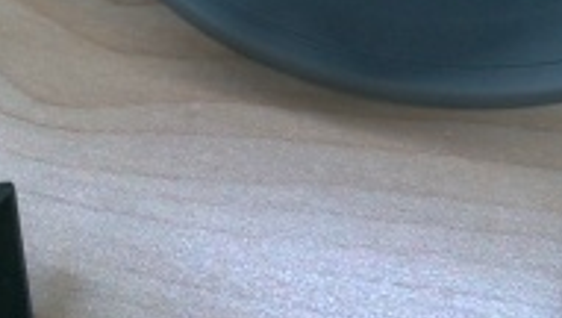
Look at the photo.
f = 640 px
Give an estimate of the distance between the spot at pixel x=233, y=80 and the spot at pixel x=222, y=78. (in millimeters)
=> I'd say 2 millimeters.
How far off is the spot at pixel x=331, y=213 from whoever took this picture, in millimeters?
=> It's 103 millimeters away.
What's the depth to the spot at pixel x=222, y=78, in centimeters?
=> I'd estimate 11.5 centimeters.
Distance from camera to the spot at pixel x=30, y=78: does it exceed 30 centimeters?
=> no
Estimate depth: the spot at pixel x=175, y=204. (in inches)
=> 4.1 inches or so.
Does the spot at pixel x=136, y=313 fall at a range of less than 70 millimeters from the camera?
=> no
